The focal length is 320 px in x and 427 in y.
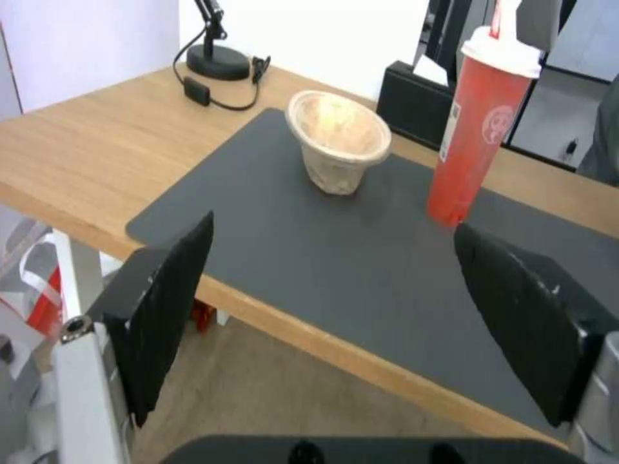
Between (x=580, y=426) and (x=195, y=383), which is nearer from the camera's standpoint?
(x=580, y=426)

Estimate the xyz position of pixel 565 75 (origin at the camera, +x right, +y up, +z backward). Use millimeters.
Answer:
(2124, 985, -2560)

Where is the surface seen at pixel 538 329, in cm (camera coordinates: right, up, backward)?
(6.4, -2.0, -8.6)

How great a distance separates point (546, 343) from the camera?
0.274 ft

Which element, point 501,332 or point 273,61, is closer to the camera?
point 501,332

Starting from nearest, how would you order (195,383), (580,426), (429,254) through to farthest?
1. (580,426)
2. (429,254)
3. (195,383)

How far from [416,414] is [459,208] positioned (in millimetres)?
967

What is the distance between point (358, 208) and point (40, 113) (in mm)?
456

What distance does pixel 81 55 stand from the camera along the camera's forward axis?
85.2cm

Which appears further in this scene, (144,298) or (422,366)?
(422,366)

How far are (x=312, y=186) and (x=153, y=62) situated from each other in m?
0.833

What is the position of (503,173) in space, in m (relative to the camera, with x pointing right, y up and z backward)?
(0.413, 0.097, -0.661)

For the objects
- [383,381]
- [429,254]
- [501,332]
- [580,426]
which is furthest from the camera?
[429,254]

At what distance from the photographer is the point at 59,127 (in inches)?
16.51

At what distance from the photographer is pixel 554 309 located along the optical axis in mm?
81

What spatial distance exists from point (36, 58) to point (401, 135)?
91.5 centimetres

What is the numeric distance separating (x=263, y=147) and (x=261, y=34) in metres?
0.498

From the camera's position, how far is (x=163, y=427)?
1.008 m

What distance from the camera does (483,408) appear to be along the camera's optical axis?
9.93 inches

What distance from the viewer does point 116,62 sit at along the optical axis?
92.1cm

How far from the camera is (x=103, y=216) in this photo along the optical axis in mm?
322

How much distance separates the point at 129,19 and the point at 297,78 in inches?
20.44

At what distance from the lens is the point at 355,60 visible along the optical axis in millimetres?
828
